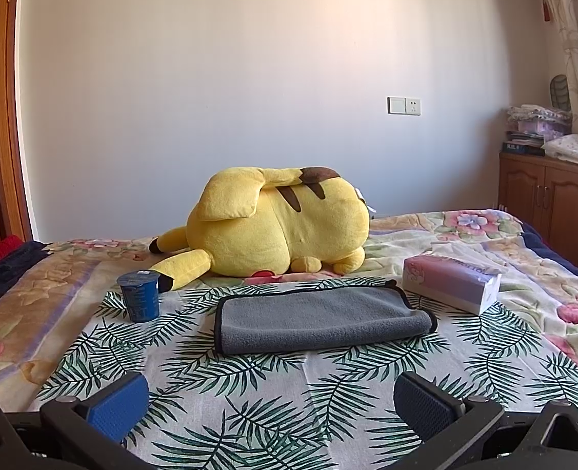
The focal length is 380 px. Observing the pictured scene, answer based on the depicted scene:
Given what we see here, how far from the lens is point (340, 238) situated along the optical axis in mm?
776

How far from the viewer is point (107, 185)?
1.687 meters

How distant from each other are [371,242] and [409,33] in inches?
50.68

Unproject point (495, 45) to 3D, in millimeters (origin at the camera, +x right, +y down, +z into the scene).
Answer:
(1113, -1064, 1670)

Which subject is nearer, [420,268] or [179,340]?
[179,340]

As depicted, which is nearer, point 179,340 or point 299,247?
point 179,340

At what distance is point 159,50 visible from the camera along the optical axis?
1.552m

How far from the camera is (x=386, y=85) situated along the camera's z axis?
1699 millimetres

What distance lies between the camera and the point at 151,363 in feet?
1.412

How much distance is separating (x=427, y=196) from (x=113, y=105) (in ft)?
5.229

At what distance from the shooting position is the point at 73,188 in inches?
65.66

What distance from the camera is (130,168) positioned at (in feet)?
5.512

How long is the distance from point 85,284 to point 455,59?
189.7 cm

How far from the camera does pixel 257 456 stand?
28.5 centimetres

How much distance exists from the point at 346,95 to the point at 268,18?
1.685ft

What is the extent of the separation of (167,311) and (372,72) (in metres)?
1.541

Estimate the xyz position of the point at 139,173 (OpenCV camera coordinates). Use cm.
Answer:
(-69.8, -30.6, 169.2)

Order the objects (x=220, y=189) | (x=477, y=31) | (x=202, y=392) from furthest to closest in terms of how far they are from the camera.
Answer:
(x=477, y=31) > (x=220, y=189) > (x=202, y=392)

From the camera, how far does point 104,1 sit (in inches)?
56.85

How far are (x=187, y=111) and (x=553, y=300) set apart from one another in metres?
1.575

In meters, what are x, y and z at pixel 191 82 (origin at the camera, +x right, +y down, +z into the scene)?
(-0.432, -0.706, 1.612)

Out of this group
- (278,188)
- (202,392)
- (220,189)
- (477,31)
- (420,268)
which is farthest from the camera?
(477,31)

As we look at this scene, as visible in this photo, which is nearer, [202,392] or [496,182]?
[202,392]
